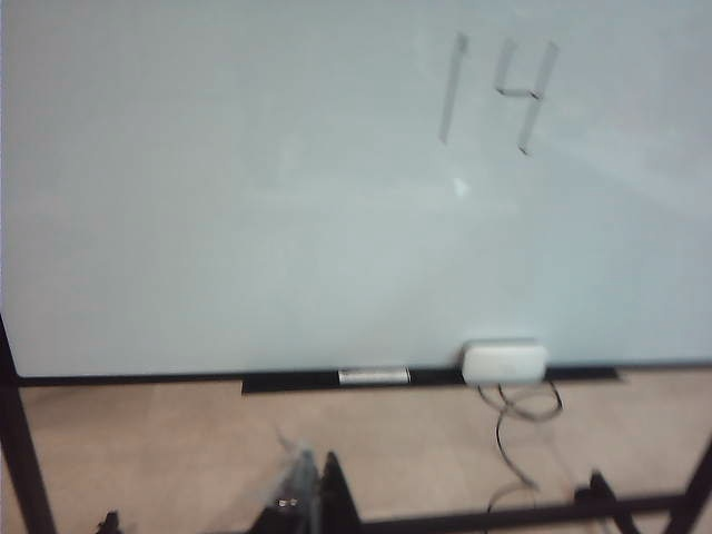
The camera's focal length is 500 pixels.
How far apart are the spot at pixel (623, 481) and the spot at pixel (174, 97) in real space, point to point? Answer: Looks like 61.8 inches.
Distance of the spot at pixel (638, 443) from the lens? Answer: It's about 64.2 inches away.
What's the as-the-crow-flies distance from the spot at pixel (89, 208) to the spot at pixel (162, 418)? Answer: Close to 45.9 inches.
camera to the spot at pixel (162, 418) distance pls Answer: Roughly 62.4 inches.
depth check: the spot at pixel (623, 481) vs the spot at pixel (174, 97), which is farther Answer: The spot at pixel (623, 481) lies farther out.
